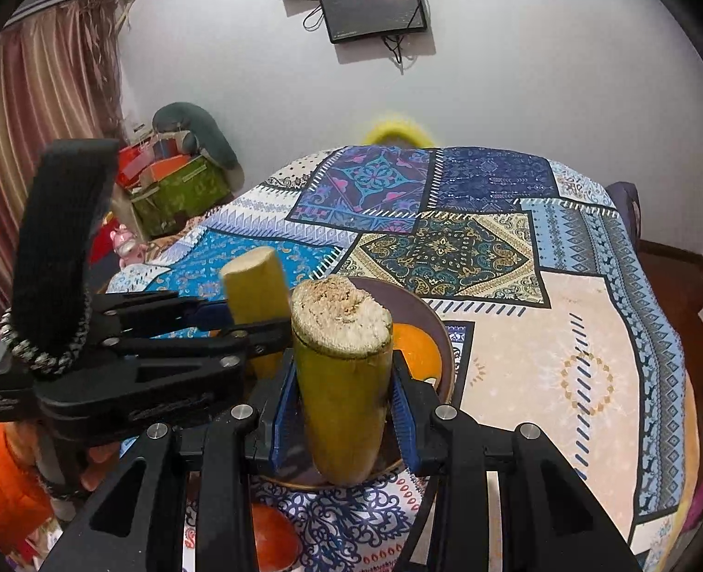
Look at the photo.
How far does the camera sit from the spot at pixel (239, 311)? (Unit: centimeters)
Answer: 14.4 cm
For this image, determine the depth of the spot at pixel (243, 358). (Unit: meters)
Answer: 0.109 m
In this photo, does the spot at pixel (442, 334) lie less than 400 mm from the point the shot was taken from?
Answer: Yes
